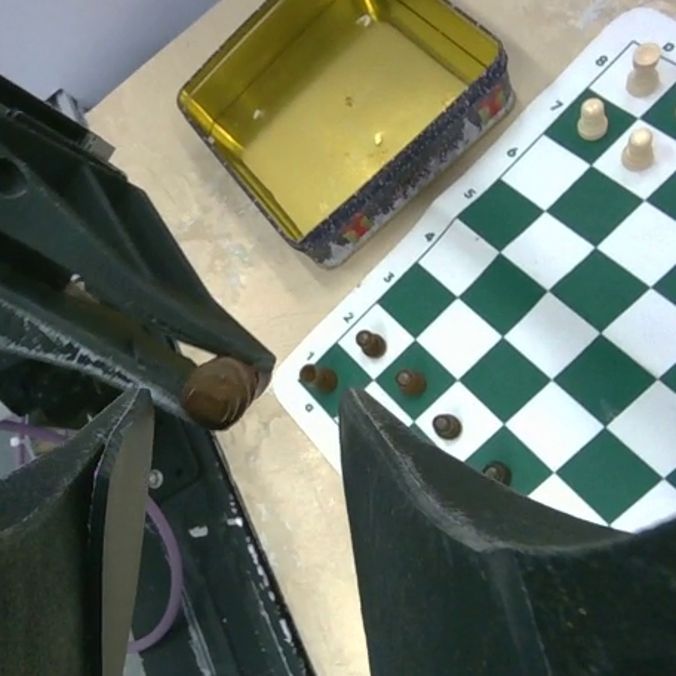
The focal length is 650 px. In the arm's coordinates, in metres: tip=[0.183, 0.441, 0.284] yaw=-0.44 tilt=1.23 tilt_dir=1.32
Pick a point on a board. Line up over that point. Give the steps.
Board: at (639, 359)
Where the gripper would land: (458, 474)
Gap right in the image ≈ 0.102 m
Gap up in the image ≈ 0.058 m
Image right, in the arm's axes = (cos(yaw), sin(yaw)) = (cos(-0.44), sin(-0.44)) = (0.905, -0.426)
Image up, in the arm's axes = (-sin(yaw), cos(yaw)) = (0.426, 0.905)
Move = gap right × image right + gap up × image up = 0.102 × (0.905, -0.426) + 0.058 × (0.426, 0.905) = (0.117, 0.009) m
Goal = tip + move = (0.183, 0.441) + (0.117, 0.009) = (0.300, 0.450) m
Length of the move = √(0.117² + 0.009²) = 0.117 m
Already lined up (within 0.02 m)? 0.117 ≥ 0.02, so no
